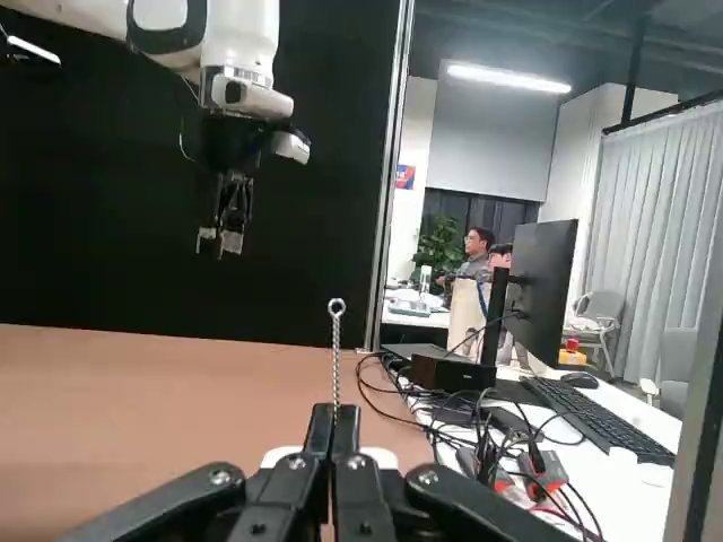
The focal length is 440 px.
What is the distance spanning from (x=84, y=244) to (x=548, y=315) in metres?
1.273

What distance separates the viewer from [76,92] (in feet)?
3.997

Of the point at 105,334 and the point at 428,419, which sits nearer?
the point at 428,419

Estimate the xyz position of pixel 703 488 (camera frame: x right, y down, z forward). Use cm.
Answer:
(18.8, 12.0, 24.1)

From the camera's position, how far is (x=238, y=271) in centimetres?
132.3

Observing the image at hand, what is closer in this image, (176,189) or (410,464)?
(410,464)

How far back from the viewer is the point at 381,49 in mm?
1277

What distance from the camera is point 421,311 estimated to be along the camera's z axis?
2315 mm

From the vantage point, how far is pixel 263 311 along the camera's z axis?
1.345 m

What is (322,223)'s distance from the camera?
1330 millimetres

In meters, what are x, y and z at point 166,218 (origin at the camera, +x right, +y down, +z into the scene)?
(-0.578, -0.160, 1.283)

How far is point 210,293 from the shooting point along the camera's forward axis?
4.336 ft

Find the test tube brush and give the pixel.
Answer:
(336, 356)

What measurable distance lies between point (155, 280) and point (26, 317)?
37.8cm

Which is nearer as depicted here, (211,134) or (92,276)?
(211,134)

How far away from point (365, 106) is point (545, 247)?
0.657 meters

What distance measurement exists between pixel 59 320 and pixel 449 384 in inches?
44.50

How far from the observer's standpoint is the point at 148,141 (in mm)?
1253
